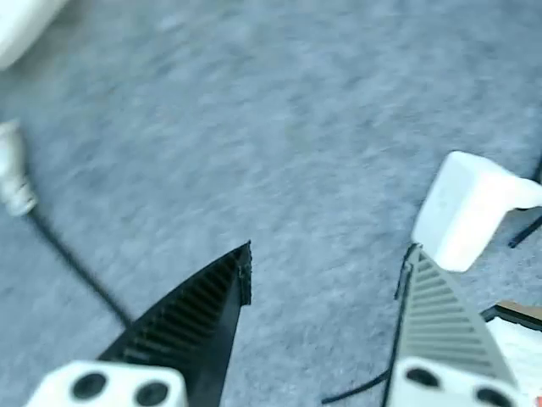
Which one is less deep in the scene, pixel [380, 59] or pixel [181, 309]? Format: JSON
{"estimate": "pixel [181, 309]"}
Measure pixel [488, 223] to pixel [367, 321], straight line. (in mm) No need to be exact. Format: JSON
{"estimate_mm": 91}
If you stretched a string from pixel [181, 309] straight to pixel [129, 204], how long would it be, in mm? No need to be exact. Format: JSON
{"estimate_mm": 100}
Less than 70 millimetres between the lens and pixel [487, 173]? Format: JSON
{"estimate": false}
